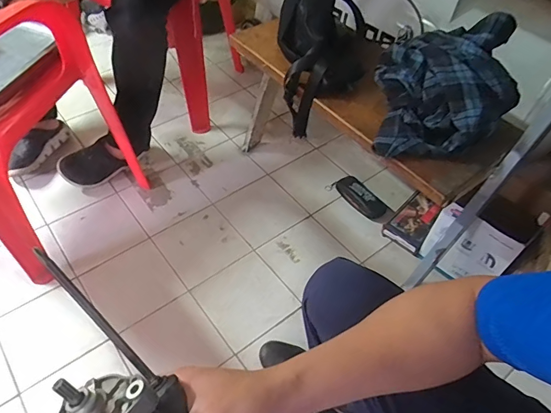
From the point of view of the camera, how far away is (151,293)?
971mm

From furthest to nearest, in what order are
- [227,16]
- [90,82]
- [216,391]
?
1. [227,16]
2. [90,82]
3. [216,391]

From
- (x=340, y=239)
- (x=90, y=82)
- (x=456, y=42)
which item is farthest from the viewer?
(x=340, y=239)

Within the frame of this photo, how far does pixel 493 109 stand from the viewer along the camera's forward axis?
26.32 inches

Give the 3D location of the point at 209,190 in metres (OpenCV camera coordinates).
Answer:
(-0.192, -0.046, 1.175)

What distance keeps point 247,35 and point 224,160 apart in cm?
41.1

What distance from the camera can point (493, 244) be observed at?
0.859 metres

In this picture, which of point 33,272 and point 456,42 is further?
point 33,272

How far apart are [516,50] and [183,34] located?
788 millimetres

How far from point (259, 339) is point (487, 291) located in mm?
604

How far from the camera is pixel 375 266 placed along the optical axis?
1.030 metres

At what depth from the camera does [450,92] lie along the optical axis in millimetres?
690

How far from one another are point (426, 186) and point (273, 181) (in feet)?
1.919

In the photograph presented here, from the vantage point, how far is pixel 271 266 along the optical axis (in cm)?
102.6

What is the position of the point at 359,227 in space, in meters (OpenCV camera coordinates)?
(0.227, 0.058, 1.106)

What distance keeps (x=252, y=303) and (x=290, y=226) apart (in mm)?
255

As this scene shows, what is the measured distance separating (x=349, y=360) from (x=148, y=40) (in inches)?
35.14

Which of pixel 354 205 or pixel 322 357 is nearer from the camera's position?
pixel 322 357

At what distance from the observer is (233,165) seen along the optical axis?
4.072ft

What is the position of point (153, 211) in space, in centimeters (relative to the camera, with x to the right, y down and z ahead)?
(-33.8, 1.6, 112.1)

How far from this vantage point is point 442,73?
694 mm

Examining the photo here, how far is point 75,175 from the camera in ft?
3.707

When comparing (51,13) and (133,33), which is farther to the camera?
(133,33)
